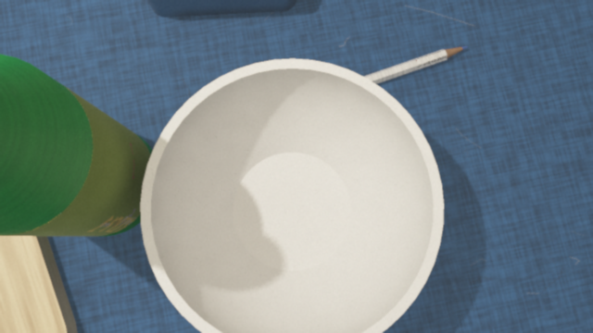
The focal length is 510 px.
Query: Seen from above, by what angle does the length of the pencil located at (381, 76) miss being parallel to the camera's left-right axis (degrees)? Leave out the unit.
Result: 20
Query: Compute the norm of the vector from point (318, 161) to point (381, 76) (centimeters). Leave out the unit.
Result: 6.6
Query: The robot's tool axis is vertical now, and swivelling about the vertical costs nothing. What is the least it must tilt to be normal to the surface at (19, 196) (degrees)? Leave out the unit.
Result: 60
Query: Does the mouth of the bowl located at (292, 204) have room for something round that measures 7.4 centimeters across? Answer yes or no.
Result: yes
